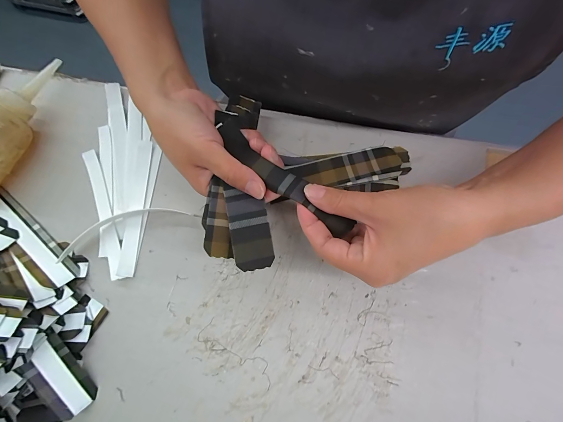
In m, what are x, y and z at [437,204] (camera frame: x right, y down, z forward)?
(0.096, -0.004, 0.165)

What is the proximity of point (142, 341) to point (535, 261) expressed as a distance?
399 millimetres

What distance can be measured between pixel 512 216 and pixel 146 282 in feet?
1.002

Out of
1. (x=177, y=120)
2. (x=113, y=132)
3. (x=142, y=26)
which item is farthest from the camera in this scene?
(x=113, y=132)

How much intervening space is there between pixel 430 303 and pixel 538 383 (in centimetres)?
12.0

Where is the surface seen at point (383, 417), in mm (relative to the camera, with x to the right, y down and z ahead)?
(93, 189, 240)

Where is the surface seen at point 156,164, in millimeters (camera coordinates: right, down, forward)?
(-135, -50, 295)

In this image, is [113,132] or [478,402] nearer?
[478,402]

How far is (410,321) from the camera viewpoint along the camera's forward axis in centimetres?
25.8

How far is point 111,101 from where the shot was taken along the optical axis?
30.4 centimetres

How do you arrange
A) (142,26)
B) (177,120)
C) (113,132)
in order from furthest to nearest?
(113,132) → (142,26) → (177,120)

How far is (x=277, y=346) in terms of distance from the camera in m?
0.257

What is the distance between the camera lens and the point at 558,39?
0.161m

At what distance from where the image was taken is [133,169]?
29.2 cm

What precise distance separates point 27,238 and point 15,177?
0.074 metres

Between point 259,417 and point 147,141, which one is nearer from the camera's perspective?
point 259,417

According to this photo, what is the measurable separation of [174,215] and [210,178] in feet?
0.284

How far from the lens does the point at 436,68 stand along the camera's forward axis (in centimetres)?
18.8

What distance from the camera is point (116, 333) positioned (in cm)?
26.2

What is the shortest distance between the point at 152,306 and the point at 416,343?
26.0 centimetres

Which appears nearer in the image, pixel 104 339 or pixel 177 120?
pixel 177 120

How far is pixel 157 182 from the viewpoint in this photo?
29.3 cm

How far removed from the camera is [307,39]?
0.664 feet
